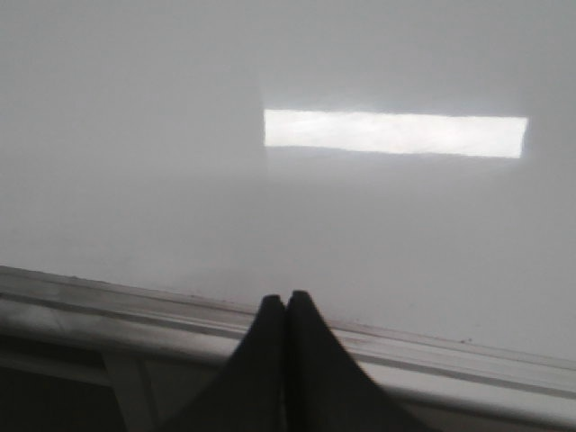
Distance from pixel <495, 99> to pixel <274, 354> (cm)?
16.3 cm

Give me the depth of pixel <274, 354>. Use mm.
83 mm

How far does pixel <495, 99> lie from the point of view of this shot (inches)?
7.6 in

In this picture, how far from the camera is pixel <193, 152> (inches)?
7.7 in

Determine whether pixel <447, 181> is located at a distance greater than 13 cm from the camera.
Yes

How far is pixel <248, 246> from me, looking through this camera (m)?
0.185 m

